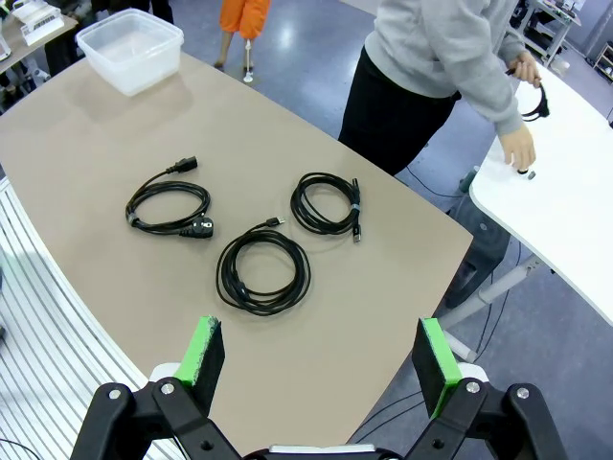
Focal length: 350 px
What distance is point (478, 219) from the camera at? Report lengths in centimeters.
130.0 cm
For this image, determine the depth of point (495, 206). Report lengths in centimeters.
72.8 cm
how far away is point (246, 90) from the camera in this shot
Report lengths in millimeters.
801 mm
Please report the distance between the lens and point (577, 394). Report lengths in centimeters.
135.2 cm
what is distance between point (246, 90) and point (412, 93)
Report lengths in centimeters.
41.2 cm
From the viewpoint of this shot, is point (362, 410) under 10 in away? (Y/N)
N
